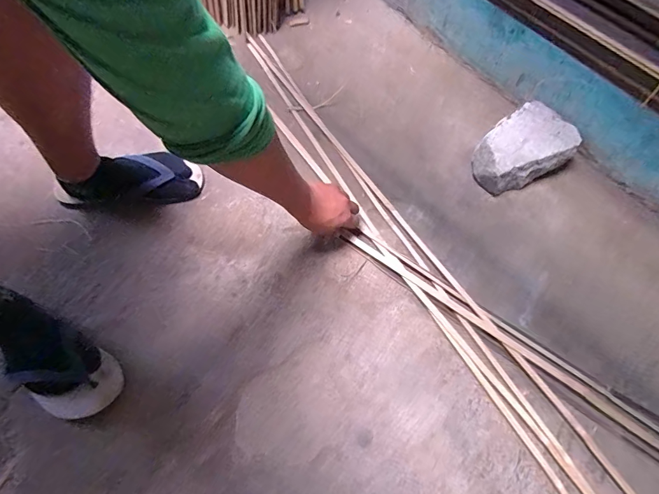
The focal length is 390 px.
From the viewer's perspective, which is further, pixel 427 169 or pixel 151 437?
pixel 427 169

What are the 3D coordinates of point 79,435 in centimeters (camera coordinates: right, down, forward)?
(-37.5, 28.4, 61.1)

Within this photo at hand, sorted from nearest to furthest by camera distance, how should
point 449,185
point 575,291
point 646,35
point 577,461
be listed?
point 646,35 < point 577,461 < point 575,291 < point 449,185

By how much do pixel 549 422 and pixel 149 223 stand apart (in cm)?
78.2

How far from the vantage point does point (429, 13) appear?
0.918 metres

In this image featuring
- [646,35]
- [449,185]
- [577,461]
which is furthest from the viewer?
[449,185]

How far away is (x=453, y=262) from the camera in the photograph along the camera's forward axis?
0.734m

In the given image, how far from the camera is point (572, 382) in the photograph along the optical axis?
24.66 inches

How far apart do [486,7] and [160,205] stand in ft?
2.505

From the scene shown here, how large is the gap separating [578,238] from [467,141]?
300mm

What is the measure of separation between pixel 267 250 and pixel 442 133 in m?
0.470

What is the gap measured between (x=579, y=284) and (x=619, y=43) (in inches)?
22.91

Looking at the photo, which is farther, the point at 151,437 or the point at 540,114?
the point at 540,114

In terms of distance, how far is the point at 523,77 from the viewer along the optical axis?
82.5cm

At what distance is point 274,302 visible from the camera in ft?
2.338

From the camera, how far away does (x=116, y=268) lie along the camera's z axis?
744 millimetres

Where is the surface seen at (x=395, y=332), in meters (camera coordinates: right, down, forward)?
(0.117, 0.149, 0.684)

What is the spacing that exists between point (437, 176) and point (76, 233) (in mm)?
722

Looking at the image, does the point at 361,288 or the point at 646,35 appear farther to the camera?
the point at 361,288

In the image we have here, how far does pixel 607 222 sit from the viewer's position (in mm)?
761

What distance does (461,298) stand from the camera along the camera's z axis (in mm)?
687

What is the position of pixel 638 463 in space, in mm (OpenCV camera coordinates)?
(471, 329, 579)

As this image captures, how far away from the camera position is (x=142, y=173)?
771 millimetres
